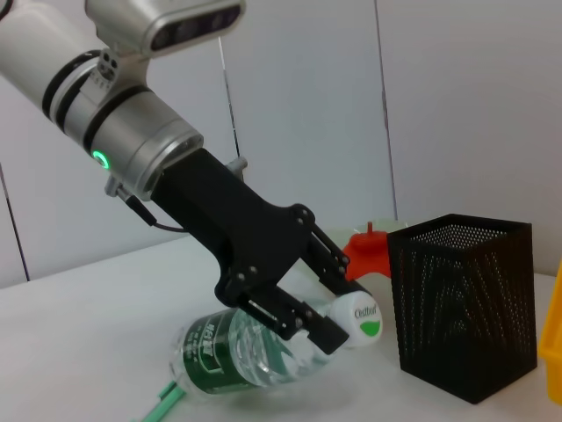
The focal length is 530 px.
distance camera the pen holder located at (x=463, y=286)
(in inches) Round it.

14 inches.

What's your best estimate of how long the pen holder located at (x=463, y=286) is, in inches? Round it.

I'd put the pen holder located at (x=463, y=286) at 5 inches.

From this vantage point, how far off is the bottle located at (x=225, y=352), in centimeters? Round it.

Maybe 34 centimeters.

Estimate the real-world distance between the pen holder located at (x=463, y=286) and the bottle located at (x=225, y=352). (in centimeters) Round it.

16 centimeters

